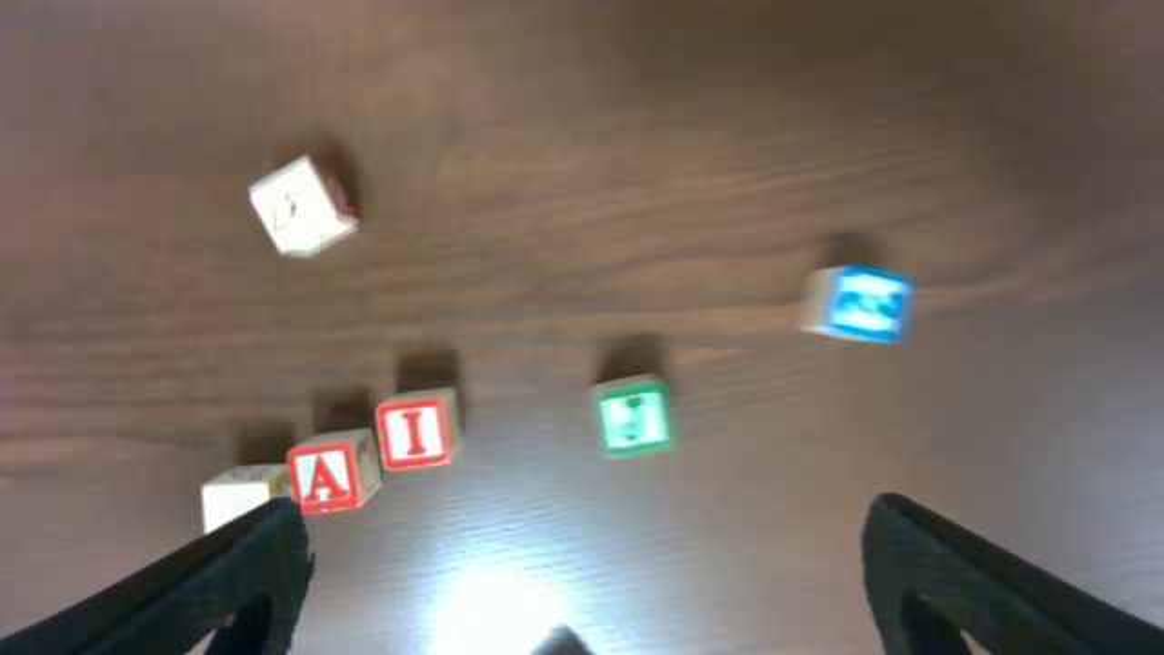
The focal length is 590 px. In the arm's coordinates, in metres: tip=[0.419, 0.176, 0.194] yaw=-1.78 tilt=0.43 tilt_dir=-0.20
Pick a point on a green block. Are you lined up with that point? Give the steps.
Green block: at (632, 403)
Going straight down, the gripper lands at: (579, 397)
Error right in the image ≈ 0.023 m
Error up in the image ≈ 0.001 m
Image right, in the arm's axes = (cos(yaw), sin(yaw)) = (cos(-1.78), sin(-1.78)) = (-0.208, -0.978)
Image up, in the arm's axes = (-sin(yaw), cos(yaw)) = (0.978, -0.208)
Move = error right × image right + error up × image up = 0.023 × (-0.208, -0.978) + 0.001 × (0.978, -0.208) = (-0.004, -0.023) m
Target = tip + move = (0.419, 0.176) + (-0.004, -0.023) = (0.415, 0.153) m
Distance to move = √((-0.004)² + (-0.023)²) = 0.023 m
Lined up (within 0.02 m)? 0.023 ≥ 0.02, so no
